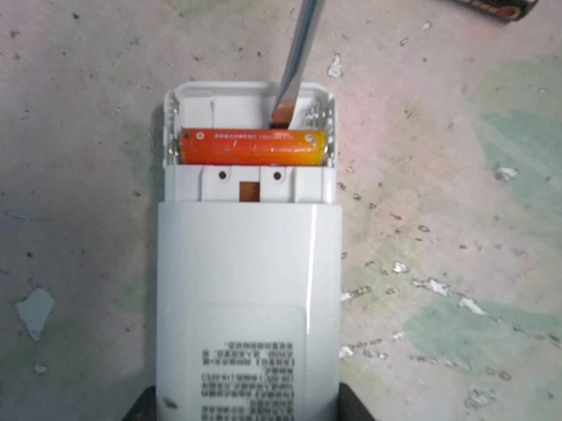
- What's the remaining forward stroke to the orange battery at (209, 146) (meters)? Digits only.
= 0.026
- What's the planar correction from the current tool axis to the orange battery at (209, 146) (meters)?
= 0.009 to the left and 0.068 up
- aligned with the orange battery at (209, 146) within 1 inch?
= No
